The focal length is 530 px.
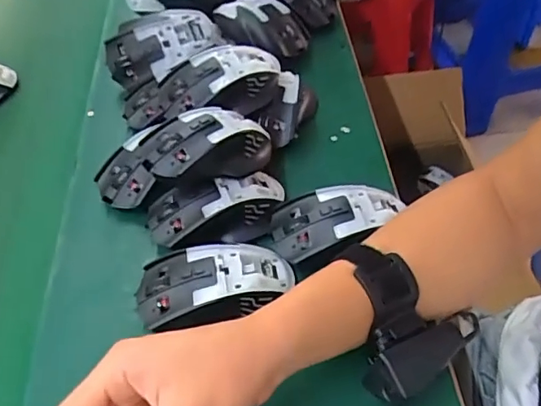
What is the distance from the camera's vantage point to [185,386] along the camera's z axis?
0.269 metres

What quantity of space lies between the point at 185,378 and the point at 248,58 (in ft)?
1.061

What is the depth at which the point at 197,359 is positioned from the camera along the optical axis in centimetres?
27.4

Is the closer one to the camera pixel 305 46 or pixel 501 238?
pixel 501 238

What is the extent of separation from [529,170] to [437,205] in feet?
0.218

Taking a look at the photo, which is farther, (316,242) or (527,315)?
(527,315)

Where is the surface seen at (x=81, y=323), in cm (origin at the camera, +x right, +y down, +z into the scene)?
(-15.0, 9.6, 42.2)

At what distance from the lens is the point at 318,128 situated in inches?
20.88

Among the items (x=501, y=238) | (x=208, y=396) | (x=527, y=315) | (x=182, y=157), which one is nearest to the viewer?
(x=208, y=396)

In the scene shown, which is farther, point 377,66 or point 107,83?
point 377,66

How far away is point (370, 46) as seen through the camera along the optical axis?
154.1 centimetres

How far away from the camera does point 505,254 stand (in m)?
0.382

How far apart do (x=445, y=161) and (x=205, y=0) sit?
72.3cm

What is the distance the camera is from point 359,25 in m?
1.383

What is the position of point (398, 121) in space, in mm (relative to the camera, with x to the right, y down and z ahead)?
(270, -172, 1125)

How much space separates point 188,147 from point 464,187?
0.698ft

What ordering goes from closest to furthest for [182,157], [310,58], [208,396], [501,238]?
[208,396] < [501,238] < [182,157] < [310,58]

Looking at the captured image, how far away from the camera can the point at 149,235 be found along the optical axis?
442 millimetres

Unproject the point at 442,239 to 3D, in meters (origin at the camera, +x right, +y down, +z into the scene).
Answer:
(0.122, 0.026, 0.377)

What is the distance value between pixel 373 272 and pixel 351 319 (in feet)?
0.111

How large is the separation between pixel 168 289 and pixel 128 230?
0.324 feet

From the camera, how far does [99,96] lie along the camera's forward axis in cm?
62.5

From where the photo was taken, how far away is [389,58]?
5.540 feet
